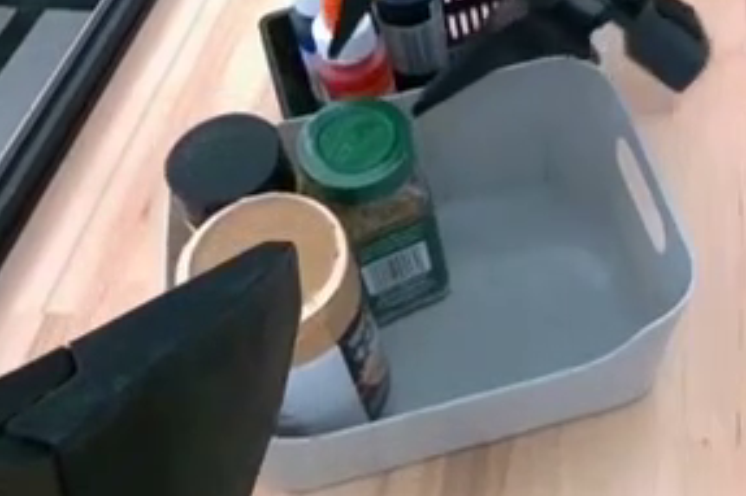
(1) From the camera's view, is the claim 'the green-capped jar at (357, 154) is not left of the black-lidded jar at (230, 162)' mistaken?
Solution: no
(2) Which of the tan-lidded jar at (339, 367) or the green-capped jar at (357, 154) has the larger y coordinate if y increases upward in the image?
Solution: the green-capped jar
(3) In OpenGL-style texture coordinates with v = 0 at the bottom of the image, which has the greater v, the green-capped jar at (357, 154) or the tan-lidded jar at (339, 367)?
Solution: the green-capped jar
(4) If this photo were flipped left to right, would the black-lidded jar at (230, 162) appear to the right or left of the green-capped jar at (357, 154)?
Solution: right
